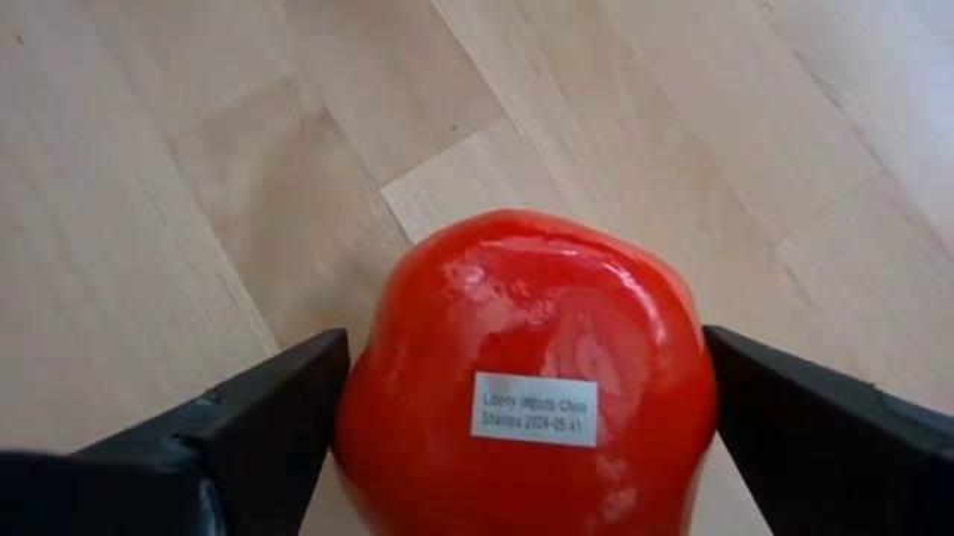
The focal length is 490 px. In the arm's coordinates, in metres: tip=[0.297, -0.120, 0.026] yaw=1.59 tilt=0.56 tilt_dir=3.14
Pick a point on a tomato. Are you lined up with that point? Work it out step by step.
Tomato: at (522, 297)
Spot straight below the gripper: (522, 353)
Gap right in the picture ~ -0.003 m
Gap up in the picture ~ 0.008 m
Picture right, in the arm's axes = (cos(yaw), sin(yaw)) = (cos(1.59), sin(1.59)) = (-0.019, 1.000)
Picture up, in the arm's axes = (-sin(yaw), cos(yaw)) = (-1.000, -0.019)
Move = gap right * picture right + gap up * picture up = -0.003 * (-0.019, 1.000) + 0.008 * (-1.000, -0.019) = (-0.008, -0.003) m
New position = tip + move = (0.297, -0.120) + (-0.008, -0.003) = (0.289, -0.123) m
Distance to move = sqrt((-0.008)**2 + (-0.003)**2) = 0.009 m
Lined up (within 0.02 m)? 0.009 < 0.02, so yes
